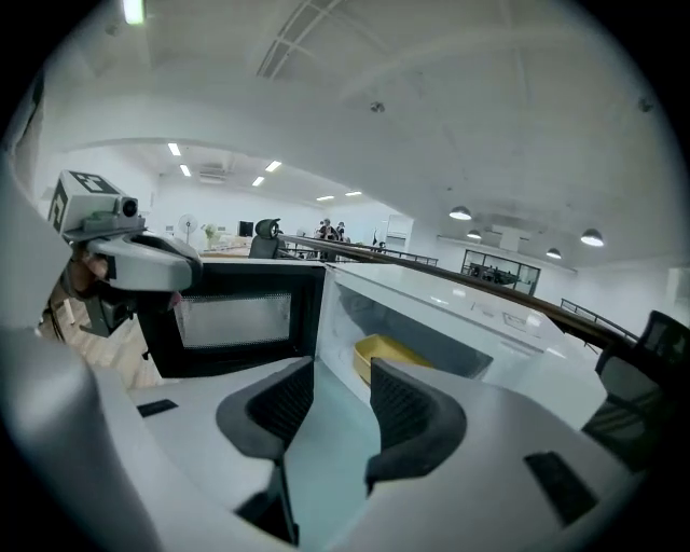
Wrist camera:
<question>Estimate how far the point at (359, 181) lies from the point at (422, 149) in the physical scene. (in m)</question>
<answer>about 1.457 meters</answer>
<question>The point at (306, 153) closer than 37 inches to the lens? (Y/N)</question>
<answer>N</answer>
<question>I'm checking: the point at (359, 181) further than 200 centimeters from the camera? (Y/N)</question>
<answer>Y</answer>
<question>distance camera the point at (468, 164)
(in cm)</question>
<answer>about 250.5 centimeters</answer>
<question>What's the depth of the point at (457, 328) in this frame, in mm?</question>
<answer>about 147 millimeters</answer>
